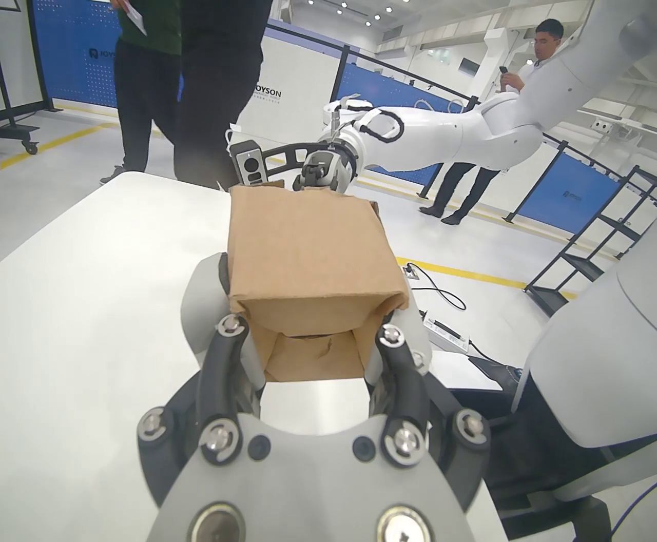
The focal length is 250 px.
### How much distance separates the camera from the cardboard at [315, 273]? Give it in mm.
101

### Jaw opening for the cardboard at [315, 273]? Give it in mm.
71

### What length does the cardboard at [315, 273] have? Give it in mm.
100

